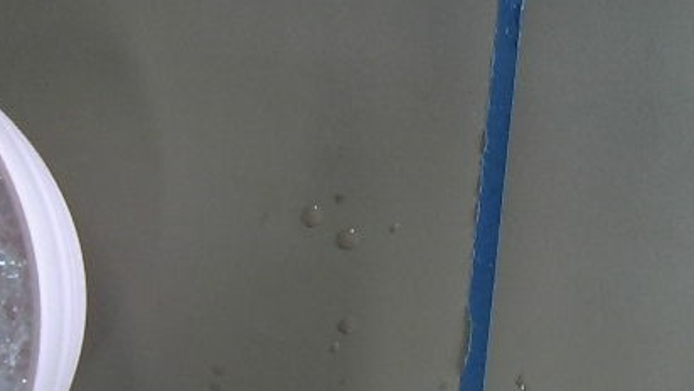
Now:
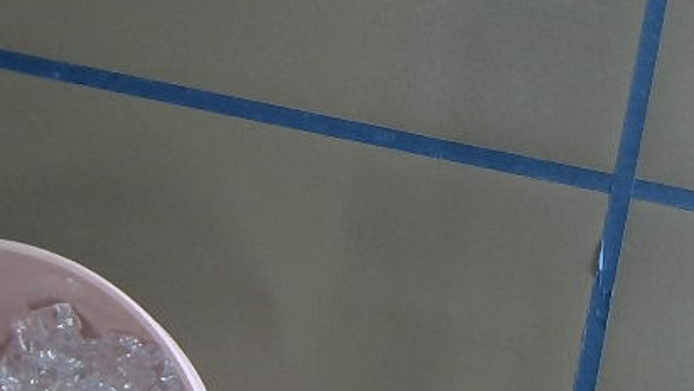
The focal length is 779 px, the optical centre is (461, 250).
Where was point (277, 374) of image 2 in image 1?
[142, 143]
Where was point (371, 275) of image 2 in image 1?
[236, 15]
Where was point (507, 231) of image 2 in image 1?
out of view
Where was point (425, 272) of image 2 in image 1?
[299, 5]
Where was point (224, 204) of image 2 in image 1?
out of view
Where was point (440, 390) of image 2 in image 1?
[332, 140]
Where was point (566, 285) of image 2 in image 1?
[467, 3]
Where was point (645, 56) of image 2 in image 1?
out of view
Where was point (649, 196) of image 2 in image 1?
out of view
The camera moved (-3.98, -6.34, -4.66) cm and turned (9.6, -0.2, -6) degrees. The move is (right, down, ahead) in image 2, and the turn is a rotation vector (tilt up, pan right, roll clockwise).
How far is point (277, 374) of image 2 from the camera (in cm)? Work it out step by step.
In image 1: (142, 143)
Lens distortion: small
With the camera's turn undone = (142, 143) rotated by (-9.6, 0.2, 6) degrees = (155, 242)
Disparity in y = 242 - 374 = -132 px
Pixels from centre = 242 - 250 = -8 px
Depth = (focal length × move down - pixels from centre × move ahead) / disparity = (779 × (-6.34) - (-8) × (-4.66)) / (-132) = (-4938.86 - 37.28) / (-132) = -4976.14 / (-132) = 37.7 cm
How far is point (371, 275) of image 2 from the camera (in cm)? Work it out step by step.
In image 1: (236, 15)
Lens distortion: small
With the camera's turn undone = (236, 15) rotated by (-9.6, 0.2, 6) degrees = (265, 131)
Disparity in y = 131 - 275 = -144 px
Pixels from centre = 131 - 250 = -119 px
Depth = (focal length × move down - pixels from centre × move ahead) / disparity = (779 × (-6.34) - (-119) × (-4.66)) / (-144) = (-4938.86 - 554.54) / (-144) = -5493.4 / (-144) = 38.1 cm
